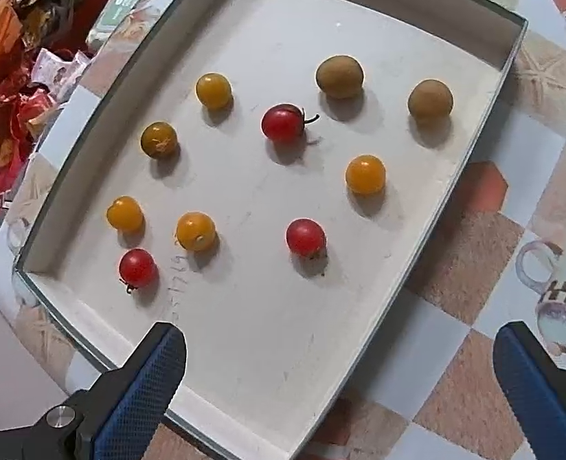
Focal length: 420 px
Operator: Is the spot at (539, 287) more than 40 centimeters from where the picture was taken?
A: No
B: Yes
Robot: A: No
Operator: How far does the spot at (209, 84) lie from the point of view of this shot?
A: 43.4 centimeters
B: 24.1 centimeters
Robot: B: 24.1 centimeters
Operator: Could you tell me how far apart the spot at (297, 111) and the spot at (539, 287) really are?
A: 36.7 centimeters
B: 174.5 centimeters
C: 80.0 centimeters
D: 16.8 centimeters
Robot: D: 16.8 centimeters
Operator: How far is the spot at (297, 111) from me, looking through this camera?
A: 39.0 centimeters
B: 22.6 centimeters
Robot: B: 22.6 centimeters
